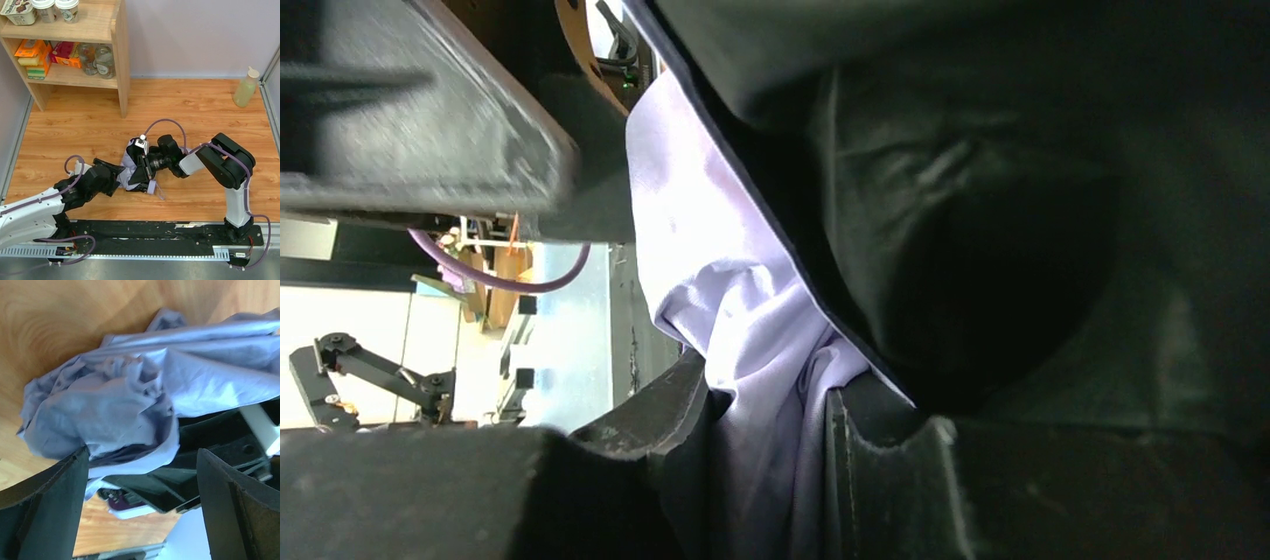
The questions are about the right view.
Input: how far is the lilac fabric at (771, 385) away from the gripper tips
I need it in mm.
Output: approximately 47 mm
